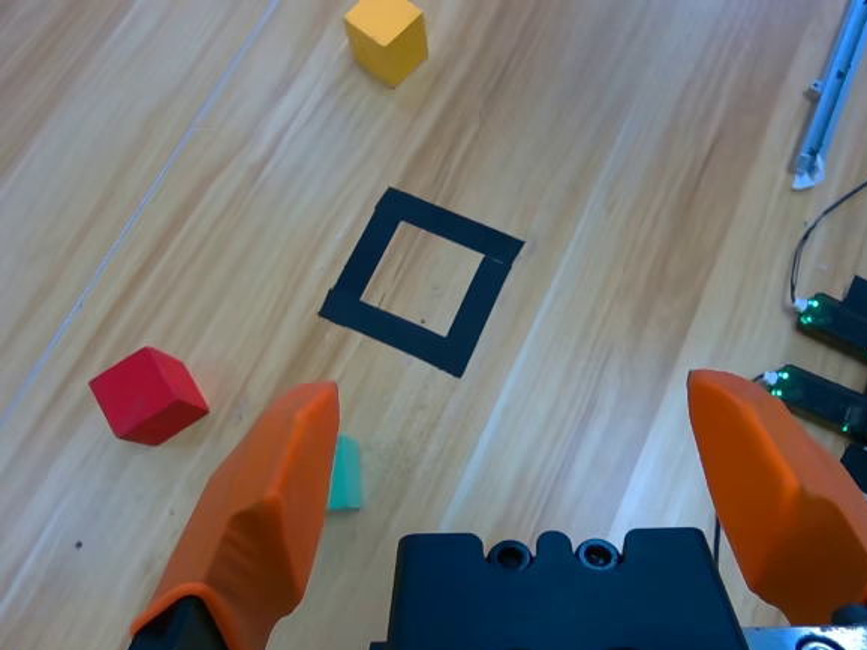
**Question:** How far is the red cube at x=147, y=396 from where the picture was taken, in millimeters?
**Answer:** It's roughly 333 mm from the lens.

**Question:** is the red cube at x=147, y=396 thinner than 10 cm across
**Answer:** Yes

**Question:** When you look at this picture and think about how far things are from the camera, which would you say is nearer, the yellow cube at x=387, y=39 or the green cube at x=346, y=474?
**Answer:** The closer one is the green cube.

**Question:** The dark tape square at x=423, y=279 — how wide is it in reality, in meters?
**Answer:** Close to 0.101 m.

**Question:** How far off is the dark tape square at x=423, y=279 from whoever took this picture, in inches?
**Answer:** Roughly 15.2 in from the viewpoint.

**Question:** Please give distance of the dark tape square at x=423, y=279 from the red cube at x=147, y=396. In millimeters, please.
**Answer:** About 177 mm.

